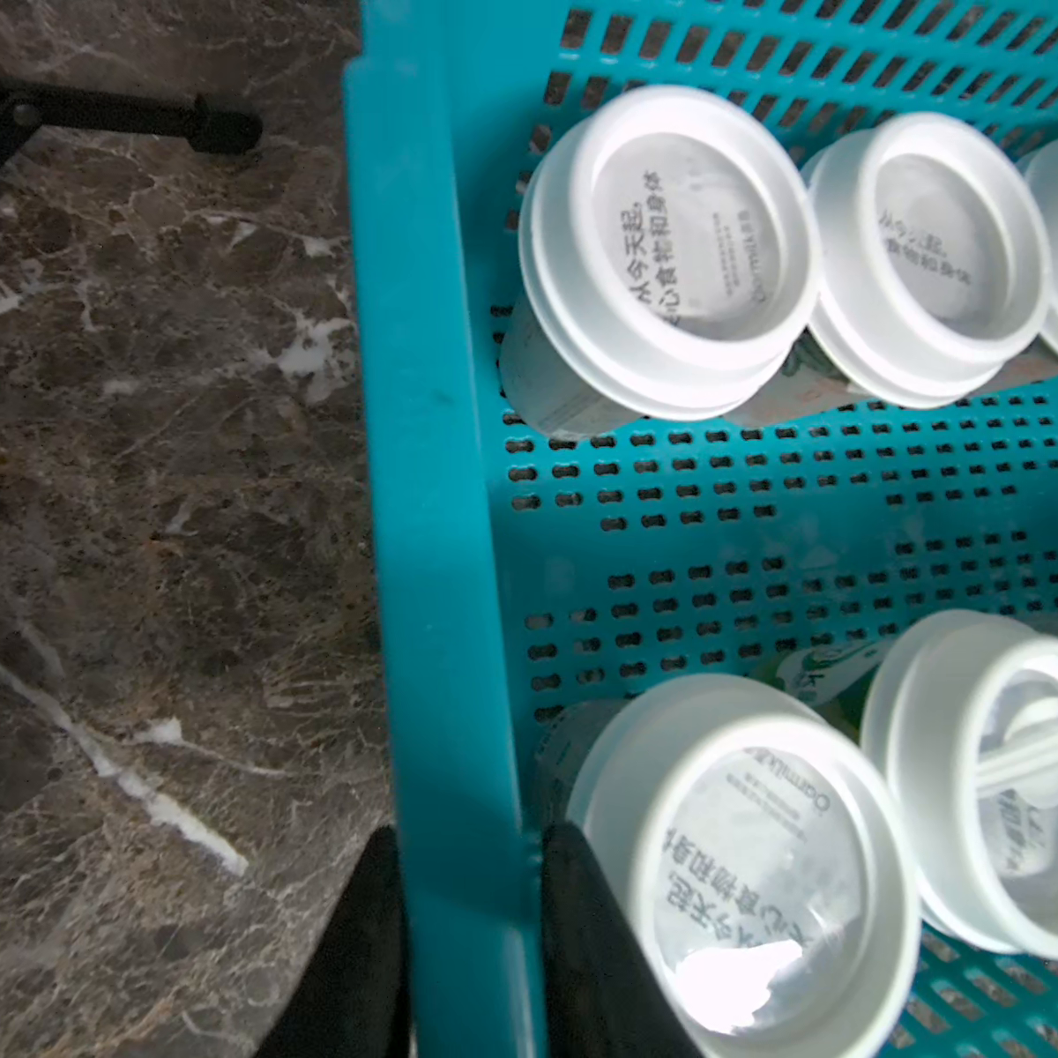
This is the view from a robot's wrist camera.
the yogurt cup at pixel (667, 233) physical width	6.7 cm
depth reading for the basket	19.2 cm
